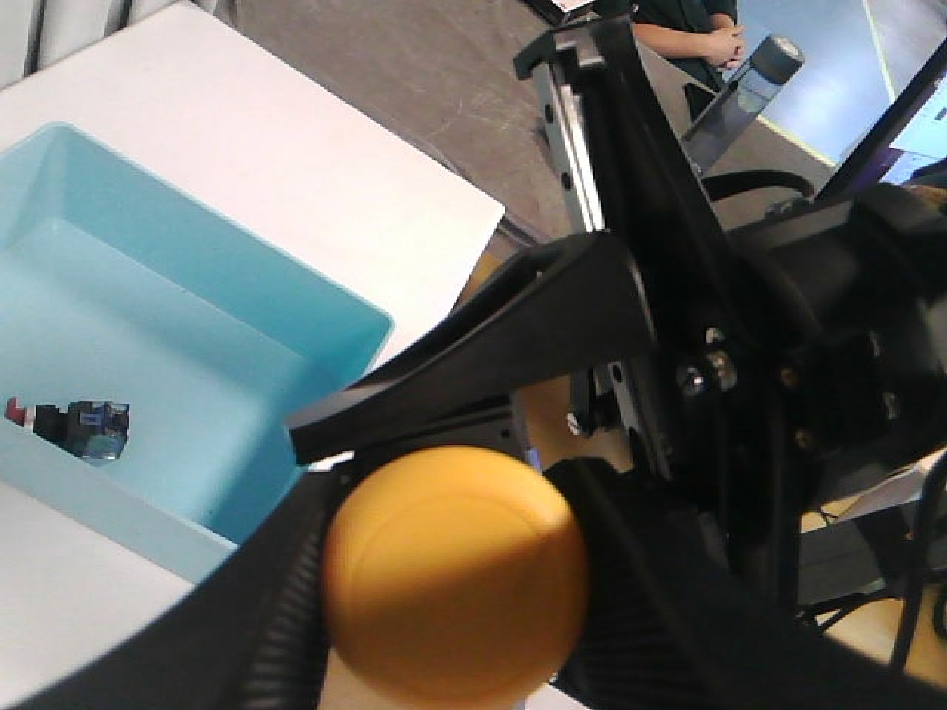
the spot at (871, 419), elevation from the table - 48 cm
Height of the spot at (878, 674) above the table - 51 cm
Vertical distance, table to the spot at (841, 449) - 48 cm
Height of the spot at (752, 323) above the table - 48 cm
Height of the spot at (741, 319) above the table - 48 cm
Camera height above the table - 56 cm
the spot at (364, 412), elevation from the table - 44 cm
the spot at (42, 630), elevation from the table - 0 cm
